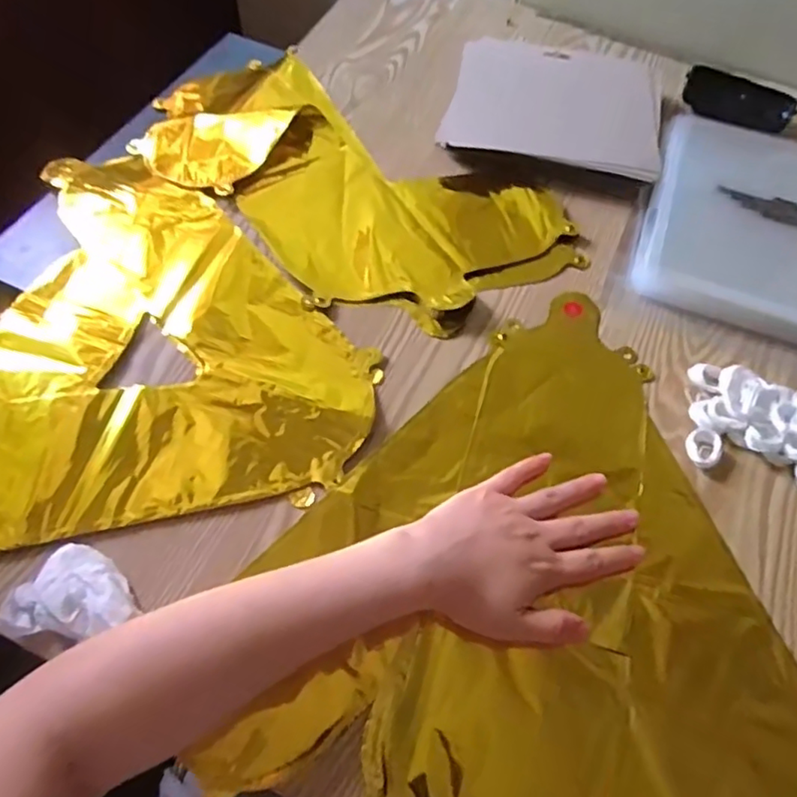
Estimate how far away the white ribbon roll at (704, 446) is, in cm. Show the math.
Endpoints: (704, 427), (704, 469)
True span ≈ 3.0 cm
Span in the image = 469 - 427 = 42 px
Focal length ≈ 600 px
Distance from the camera = focal length * true span / span in the image = 600 * 3.0 / 42 = 42.9 cm
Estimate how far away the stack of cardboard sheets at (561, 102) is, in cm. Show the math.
Endpoints: (441, 119), (660, 158)
True span ≈ 21.7 cm
Span in the image = sqrt((660 - 441)^2 + (158 - 119)^2) = 222 px
Distance from the camera = focal length * true span / span in the image = 600 * 21.7 / 222 = 58.6 cm
